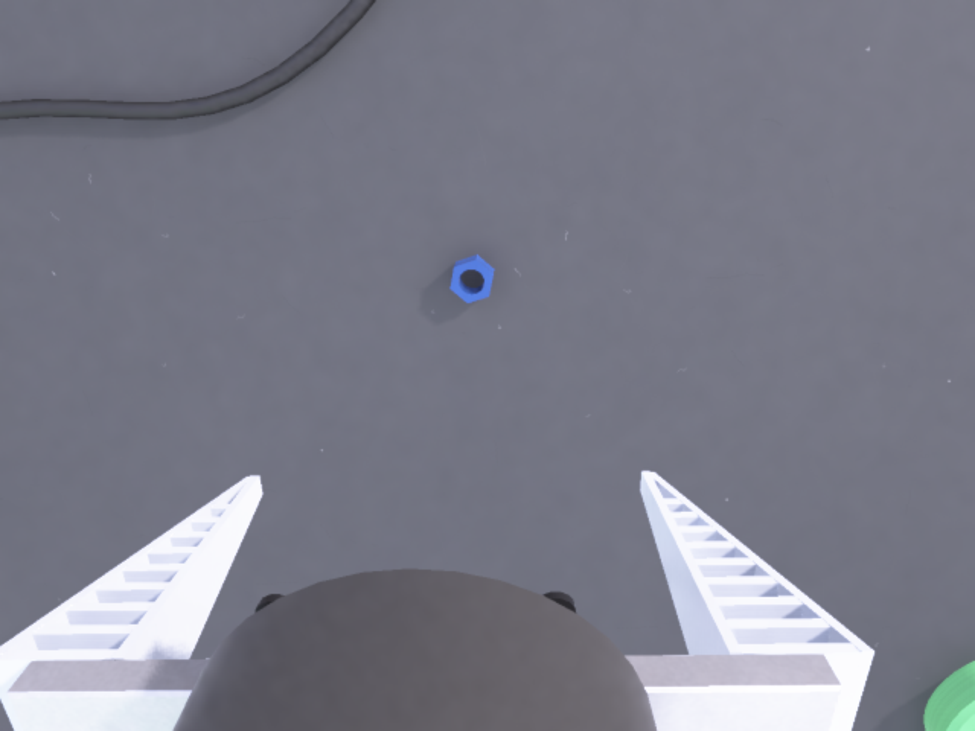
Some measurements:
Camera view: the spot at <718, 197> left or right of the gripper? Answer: Should be right.
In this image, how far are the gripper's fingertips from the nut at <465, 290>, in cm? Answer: Looks like 13.7 centimeters.
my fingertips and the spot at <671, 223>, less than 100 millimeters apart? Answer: no
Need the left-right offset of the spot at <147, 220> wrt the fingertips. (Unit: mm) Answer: Roughly 132 millimeters left.
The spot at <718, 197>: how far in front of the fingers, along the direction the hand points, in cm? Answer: Something like 13.7 centimeters.
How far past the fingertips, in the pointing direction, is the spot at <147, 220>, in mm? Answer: I'd say 149 millimeters.
